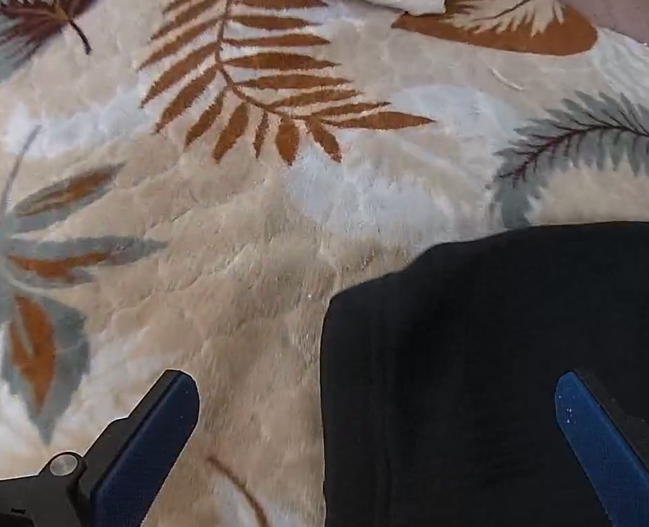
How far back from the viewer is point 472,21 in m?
0.229

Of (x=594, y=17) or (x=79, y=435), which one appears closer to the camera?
(x=79, y=435)

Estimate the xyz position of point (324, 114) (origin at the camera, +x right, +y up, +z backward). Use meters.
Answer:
(-0.001, 0.074, -0.203)

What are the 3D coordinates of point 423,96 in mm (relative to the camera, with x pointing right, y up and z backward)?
(51, 90, -210)

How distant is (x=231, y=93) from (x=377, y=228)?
0.336 feet

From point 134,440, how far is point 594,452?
0.106 metres

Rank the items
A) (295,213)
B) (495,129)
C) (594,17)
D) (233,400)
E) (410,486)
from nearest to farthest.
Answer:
(410,486), (233,400), (295,213), (495,129), (594,17)

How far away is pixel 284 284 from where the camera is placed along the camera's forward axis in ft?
0.590

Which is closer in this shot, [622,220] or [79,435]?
[79,435]

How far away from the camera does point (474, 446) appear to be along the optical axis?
148 mm

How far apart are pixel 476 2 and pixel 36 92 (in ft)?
0.939

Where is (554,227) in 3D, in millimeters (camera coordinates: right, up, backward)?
(110, 17, -182)

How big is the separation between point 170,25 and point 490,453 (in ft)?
0.896

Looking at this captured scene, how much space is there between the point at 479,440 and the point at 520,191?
0.126 metres

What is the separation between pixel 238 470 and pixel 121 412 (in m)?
0.054

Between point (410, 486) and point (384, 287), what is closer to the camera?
point (410, 486)

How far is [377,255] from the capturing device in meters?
0.187

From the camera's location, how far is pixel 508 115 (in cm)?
21.3

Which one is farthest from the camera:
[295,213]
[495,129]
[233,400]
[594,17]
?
[594,17]

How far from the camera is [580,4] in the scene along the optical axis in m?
0.249

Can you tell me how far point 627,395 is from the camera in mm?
155

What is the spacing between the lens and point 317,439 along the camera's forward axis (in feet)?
0.541

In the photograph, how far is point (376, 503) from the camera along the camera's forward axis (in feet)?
0.465
